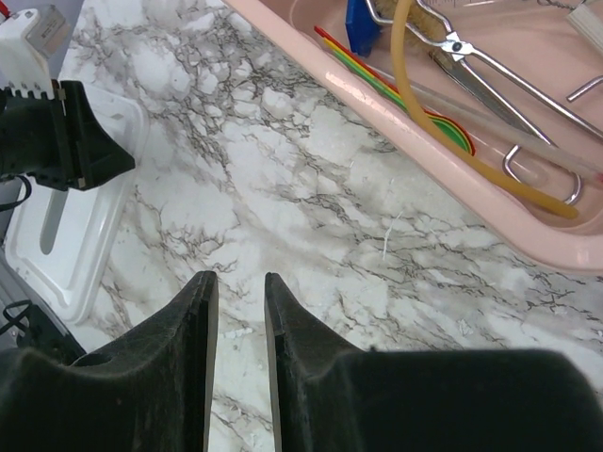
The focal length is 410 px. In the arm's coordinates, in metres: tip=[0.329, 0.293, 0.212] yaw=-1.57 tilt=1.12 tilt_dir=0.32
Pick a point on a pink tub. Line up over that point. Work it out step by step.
Pink tub: pixel (597, 244)
Going straight down, the gripper lands at: (391, 284)
Gap right in the picture ≈ 0.108 m
Gap up in the picture ≈ 0.010 m
Picture right, in the arm's axes = (cos(yaw), sin(yaw)) = (cos(-1.57), sin(-1.57)) = (0.001, -1.000)
Picture up, in the arm's axes = (-sin(yaw), cos(yaw)) = (1.000, 0.001)
Move = gap right · picture right + gap up · picture up = 0.108 · (0.001, -1.000) + 0.010 · (1.000, 0.001) = (0.010, -0.108) m
Goal = tip + move = (0.329, 0.293) + (0.010, -0.108) = (0.339, 0.185) m
Distance to move = √(0.010² + (-0.108)²) = 0.108 m
Already lined up (within 0.02 m)? 0.108 ≥ 0.02, so no
